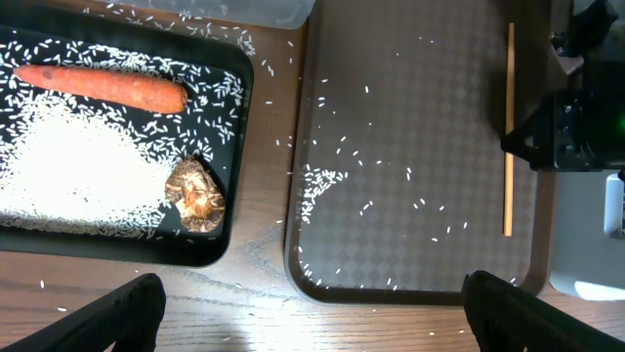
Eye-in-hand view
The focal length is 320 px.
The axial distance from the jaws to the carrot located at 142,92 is 19.4 centimetres.
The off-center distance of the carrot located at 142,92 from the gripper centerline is 14.3 centimetres to the left.
